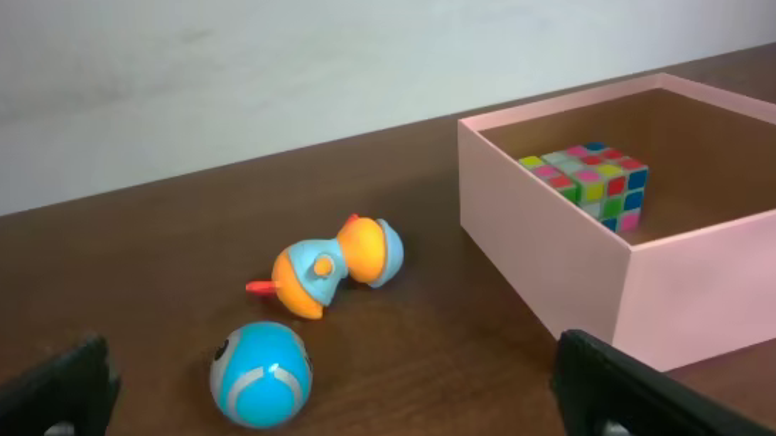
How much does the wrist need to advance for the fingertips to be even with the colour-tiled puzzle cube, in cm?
24.8 cm
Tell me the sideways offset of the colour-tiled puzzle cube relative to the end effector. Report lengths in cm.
19.7 cm to the right
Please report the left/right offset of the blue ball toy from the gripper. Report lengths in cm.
4.0 cm to the left
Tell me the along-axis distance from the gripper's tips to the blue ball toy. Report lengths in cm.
11.3 cm
